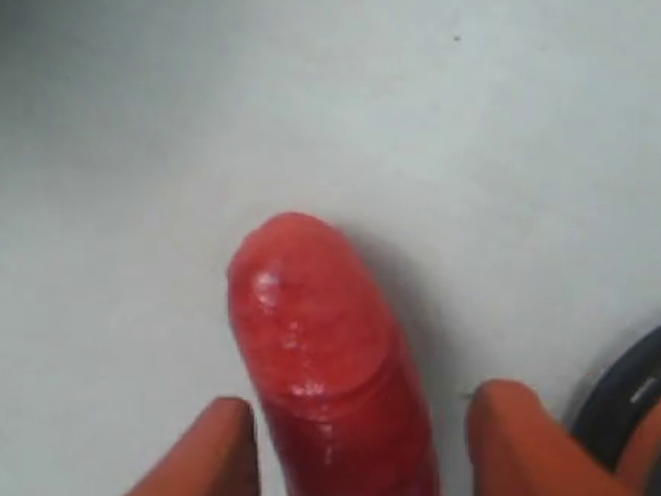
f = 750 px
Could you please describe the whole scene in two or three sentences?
A glossy red object with a rounded end lies on a pale, plain surface, between two orange gripper fingers at the bottom of the view. Part of a curved black object with some orange beside it shows at the right edge. The image is slightly blurry, and the upper left corner is in shadow.
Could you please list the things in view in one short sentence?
There is a glossy red rounded object, two orange gripper fingers, and part of a curved black object with orange beside it.
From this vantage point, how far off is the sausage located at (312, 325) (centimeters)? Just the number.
11.9
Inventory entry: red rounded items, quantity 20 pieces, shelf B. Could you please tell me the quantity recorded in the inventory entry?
20 pieces
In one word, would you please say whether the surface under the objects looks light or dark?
Light
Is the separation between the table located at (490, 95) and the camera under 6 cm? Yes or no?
no
